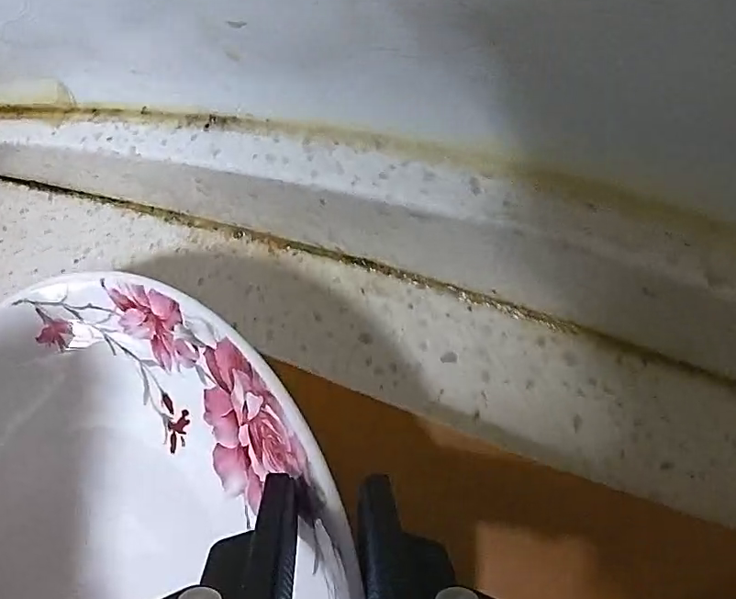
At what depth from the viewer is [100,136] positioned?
17.9cm

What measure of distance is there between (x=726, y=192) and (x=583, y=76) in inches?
1.45

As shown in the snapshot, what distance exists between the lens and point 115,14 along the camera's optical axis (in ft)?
0.381

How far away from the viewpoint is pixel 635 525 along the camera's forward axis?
124 mm

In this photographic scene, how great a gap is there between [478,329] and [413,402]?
27mm

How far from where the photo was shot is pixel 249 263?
19.0 cm

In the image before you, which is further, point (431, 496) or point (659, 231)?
point (431, 496)

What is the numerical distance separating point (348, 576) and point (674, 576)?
8.6cm

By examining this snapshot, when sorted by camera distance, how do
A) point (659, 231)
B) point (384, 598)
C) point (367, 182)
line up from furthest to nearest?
point (367, 182) → point (659, 231) → point (384, 598)

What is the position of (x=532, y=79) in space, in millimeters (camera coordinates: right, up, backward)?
(29, 38, -91)

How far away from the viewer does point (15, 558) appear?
149 mm

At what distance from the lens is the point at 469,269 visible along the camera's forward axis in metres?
0.146

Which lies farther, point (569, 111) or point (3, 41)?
point (3, 41)

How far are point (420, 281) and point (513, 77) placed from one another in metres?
0.082

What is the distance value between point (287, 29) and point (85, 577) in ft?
0.544

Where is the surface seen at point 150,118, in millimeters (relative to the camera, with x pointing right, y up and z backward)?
(-69, 59, -168)

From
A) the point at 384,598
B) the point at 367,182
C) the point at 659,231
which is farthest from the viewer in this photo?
the point at 367,182

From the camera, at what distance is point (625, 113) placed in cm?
8.9

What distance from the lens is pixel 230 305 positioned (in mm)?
187

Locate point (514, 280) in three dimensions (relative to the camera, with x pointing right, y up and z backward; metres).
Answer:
(0.037, 0.005, -0.140)

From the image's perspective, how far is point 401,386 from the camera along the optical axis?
15.9 centimetres

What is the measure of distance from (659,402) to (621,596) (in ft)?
0.166

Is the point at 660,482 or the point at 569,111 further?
the point at 660,482
